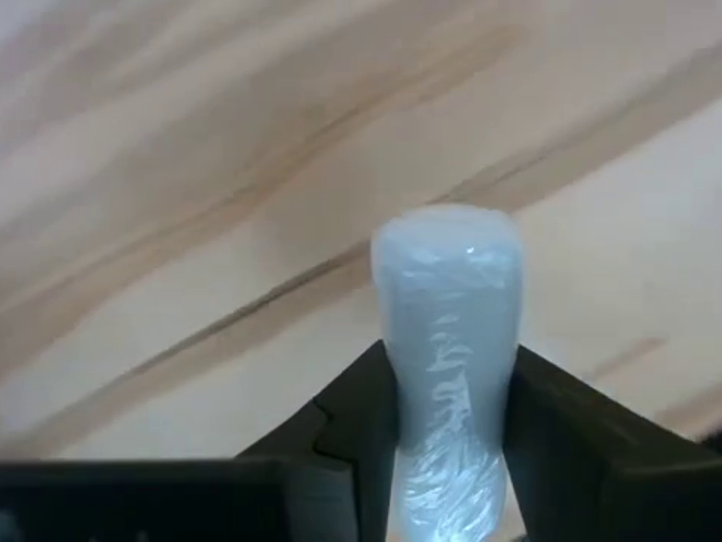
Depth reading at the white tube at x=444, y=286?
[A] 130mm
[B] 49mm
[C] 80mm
C
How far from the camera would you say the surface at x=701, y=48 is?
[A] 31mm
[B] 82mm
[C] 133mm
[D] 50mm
C
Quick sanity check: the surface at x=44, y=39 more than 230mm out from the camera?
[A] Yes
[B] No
B
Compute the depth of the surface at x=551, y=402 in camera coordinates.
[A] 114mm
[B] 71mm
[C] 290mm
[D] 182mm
B
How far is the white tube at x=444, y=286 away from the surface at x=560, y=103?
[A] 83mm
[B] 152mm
A
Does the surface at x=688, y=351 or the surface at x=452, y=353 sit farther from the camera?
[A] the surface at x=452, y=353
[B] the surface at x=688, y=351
B
